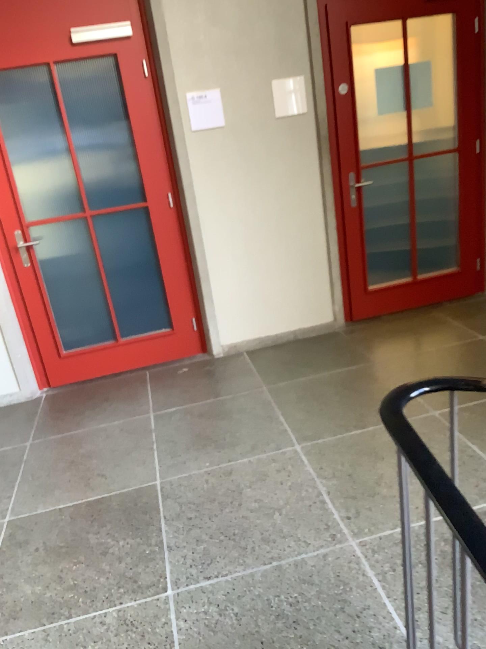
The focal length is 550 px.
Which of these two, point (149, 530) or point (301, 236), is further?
point (301, 236)

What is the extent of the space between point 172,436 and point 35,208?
5.47 ft

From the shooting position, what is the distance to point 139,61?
3.23m

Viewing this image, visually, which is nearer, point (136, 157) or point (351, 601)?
point (351, 601)

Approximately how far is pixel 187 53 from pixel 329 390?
2.15 metres

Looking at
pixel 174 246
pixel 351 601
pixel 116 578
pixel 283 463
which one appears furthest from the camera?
pixel 174 246

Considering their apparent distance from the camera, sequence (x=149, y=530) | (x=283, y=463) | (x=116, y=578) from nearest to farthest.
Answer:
(x=116, y=578), (x=149, y=530), (x=283, y=463)

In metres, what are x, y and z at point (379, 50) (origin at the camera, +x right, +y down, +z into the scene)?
(0.88, -1.77, 3.55)

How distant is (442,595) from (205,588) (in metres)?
0.80

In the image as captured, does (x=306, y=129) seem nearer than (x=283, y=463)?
No

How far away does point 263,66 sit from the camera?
335 centimetres

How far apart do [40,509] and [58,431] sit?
2.34 ft

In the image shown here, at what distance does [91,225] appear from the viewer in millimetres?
3484

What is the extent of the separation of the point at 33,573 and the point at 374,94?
11.1 ft

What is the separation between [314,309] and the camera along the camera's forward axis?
3.93m

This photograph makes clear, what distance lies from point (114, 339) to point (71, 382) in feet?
1.36

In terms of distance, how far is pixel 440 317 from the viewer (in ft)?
13.1

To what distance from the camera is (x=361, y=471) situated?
2406 millimetres

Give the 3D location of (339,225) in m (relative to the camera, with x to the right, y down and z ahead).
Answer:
(0.66, -0.67, 3.78)

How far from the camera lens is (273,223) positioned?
12.0ft

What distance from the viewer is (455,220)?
4.00 meters

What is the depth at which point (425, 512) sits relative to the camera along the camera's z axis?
1.23 metres

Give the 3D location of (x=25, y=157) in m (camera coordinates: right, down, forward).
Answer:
(-1.32, -1.00, 3.29)
